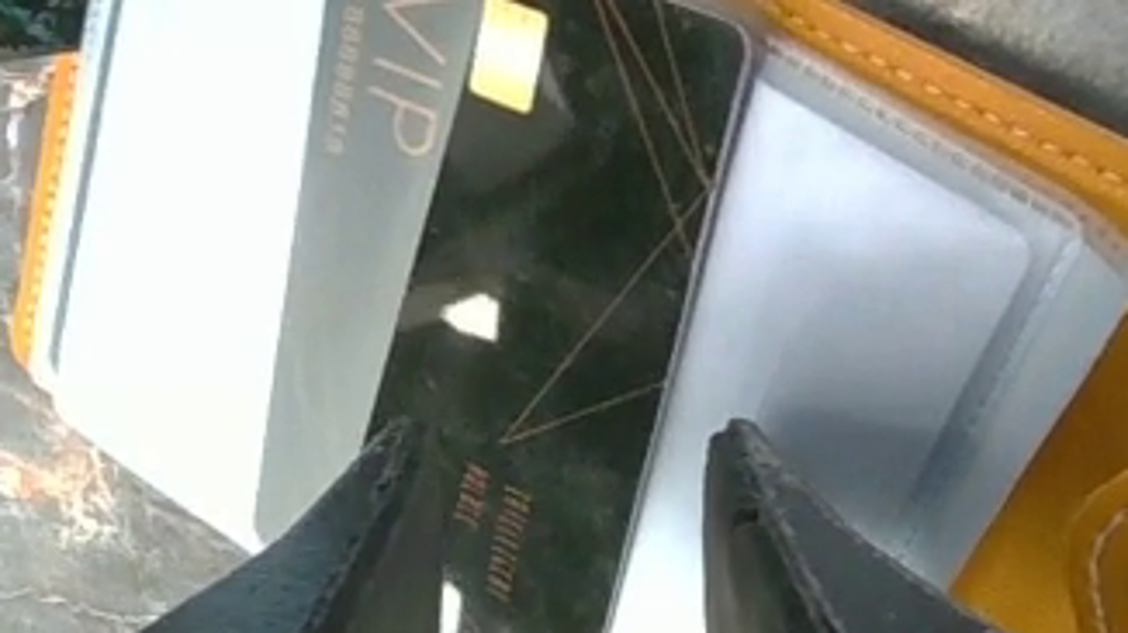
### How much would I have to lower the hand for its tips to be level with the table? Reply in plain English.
I'd estimate 2.6cm.

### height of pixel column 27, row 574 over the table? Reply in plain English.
Its height is 0.0cm.

